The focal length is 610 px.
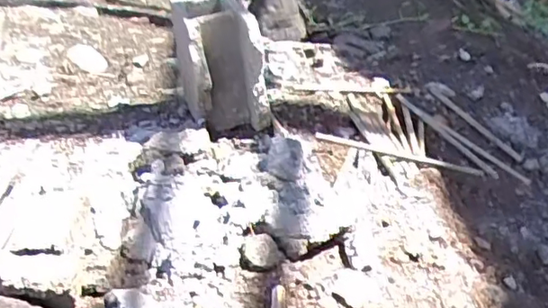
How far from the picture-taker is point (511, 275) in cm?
73.1

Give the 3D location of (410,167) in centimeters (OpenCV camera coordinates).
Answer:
(20.2, 2.1, 90.7)

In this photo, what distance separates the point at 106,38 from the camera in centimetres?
154.2

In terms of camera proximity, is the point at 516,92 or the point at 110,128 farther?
the point at 516,92

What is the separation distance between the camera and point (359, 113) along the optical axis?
3.569 feet

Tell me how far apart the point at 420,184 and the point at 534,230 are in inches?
6.37

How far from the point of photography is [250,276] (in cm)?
68.0

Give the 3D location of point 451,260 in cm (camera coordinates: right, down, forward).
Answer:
(21.1, 12.7, 73.4)

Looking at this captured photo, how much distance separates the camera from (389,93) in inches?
46.03

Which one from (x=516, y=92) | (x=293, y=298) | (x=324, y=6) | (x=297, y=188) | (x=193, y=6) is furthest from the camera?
(x=324, y=6)

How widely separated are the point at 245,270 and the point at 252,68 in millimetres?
346

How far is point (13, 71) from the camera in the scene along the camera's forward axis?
4.173 feet

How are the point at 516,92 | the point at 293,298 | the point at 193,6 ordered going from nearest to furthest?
the point at 293,298
the point at 193,6
the point at 516,92

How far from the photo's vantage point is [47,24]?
1592 mm

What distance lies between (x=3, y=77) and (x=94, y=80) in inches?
7.44

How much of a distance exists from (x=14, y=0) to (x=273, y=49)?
849 mm

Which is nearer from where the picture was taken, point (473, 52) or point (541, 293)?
point (541, 293)

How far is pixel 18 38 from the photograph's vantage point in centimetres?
146.5

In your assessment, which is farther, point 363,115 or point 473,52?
point 473,52

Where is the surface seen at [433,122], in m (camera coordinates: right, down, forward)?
(0.285, -0.056, 1.099)

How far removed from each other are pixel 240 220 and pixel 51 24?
1114 millimetres

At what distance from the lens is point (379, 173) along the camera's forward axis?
0.887 m

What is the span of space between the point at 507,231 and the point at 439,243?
0.396 feet
